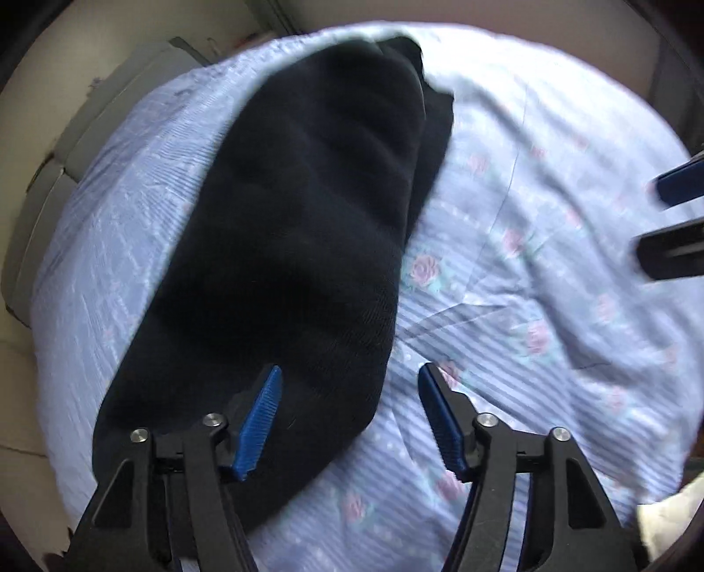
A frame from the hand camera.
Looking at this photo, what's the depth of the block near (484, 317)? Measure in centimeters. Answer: not found
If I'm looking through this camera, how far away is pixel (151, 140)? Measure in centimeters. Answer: 45.7
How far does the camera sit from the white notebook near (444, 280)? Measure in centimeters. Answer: not in frame
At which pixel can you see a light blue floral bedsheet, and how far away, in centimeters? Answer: (528, 272), 13.3 cm
